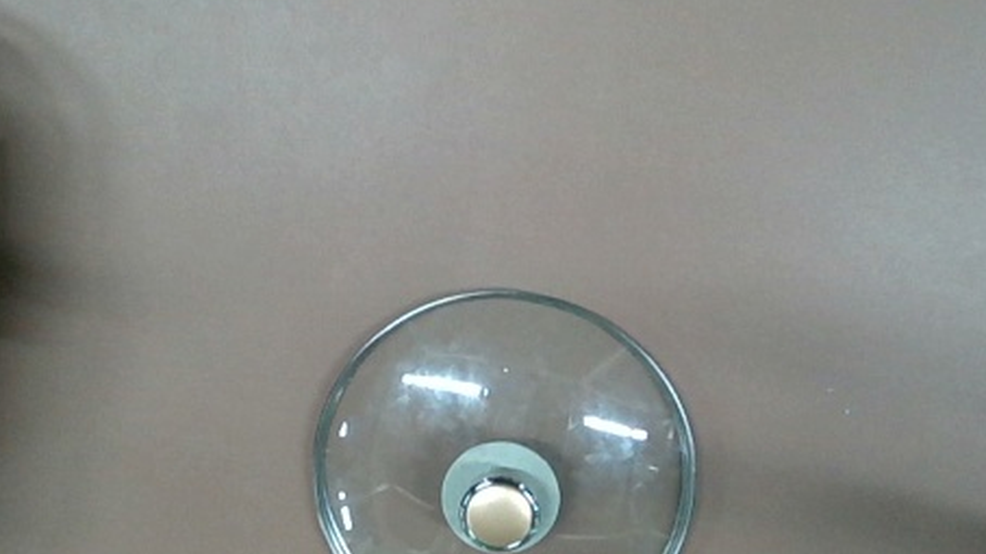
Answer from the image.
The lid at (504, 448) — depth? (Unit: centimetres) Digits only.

50.6

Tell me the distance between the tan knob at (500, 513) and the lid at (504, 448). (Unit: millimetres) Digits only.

42

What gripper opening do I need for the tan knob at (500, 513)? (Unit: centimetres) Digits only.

4.1

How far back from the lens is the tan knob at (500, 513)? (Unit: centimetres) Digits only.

48.1

